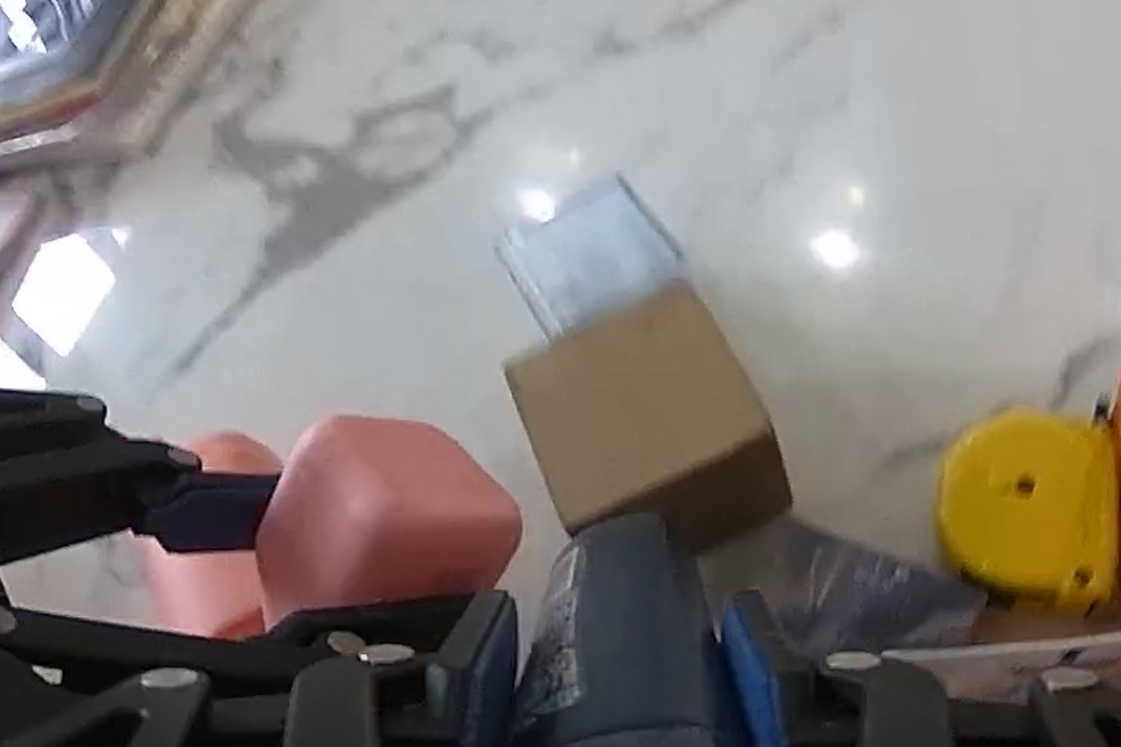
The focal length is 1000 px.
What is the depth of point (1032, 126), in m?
0.331
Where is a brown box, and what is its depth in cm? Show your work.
Location: (640, 411)
Opposite edges: (598, 319), (701, 549)
Size in the image = √((701 - 598)² + (549 - 319)²) = 252 px
Real size ≈ 6.8 cm
Depth = focal length × real size / size in the image = 1000 × 6.8 / 252 = 27.0 cm
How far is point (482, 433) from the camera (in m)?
0.324
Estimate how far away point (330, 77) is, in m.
0.471
